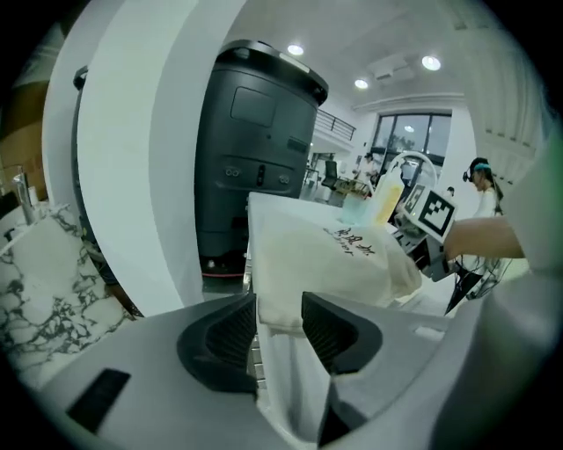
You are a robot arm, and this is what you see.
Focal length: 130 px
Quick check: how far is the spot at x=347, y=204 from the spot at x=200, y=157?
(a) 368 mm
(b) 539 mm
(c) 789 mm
(b) 539 mm
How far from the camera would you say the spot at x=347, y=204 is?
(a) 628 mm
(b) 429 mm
(b) 429 mm
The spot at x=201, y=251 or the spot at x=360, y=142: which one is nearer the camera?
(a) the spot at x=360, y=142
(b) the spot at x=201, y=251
(b) the spot at x=201, y=251
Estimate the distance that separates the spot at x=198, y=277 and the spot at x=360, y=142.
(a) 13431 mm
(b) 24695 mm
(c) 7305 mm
(c) 7305 mm
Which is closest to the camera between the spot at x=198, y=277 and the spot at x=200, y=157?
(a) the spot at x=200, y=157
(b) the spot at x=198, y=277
(a) the spot at x=200, y=157
